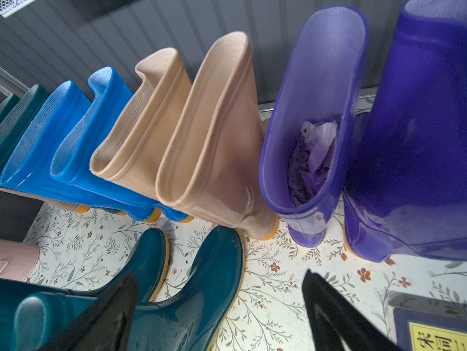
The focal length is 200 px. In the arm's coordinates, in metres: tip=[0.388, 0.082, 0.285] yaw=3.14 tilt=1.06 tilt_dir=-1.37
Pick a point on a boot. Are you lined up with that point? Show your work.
Boot: at (127, 156)
Spot straight below the gripper: (281, 300)
Gap right in the image ~ -0.099 m
Gap up in the image ~ 0.103 m
Image right, in the arm's axes = (cos(yaw), sin(yaw)) = (cos(3.14), sin(3.14)) = (-1.000, 0.002)
Image up, in the arm's axes = (-sin(yaw), cos(yaw)) = (-0.002, -1.000)
Move = gap right * image right + gap up * image up = -0.099 * (-1.000, 0.002) + 0.103 * (-0.002, -1.000) = (0.099, -0.103) m
New position = tip + move = (0.388, 0.082) + (0.099, -0.103) = (0.487, -0.021) m
Distance to move = sqrt(0.099**2 + (-0.103)**2) = 0.143 m
Lined up (within 0.02 m)? 0.143 >= 0.02, so no
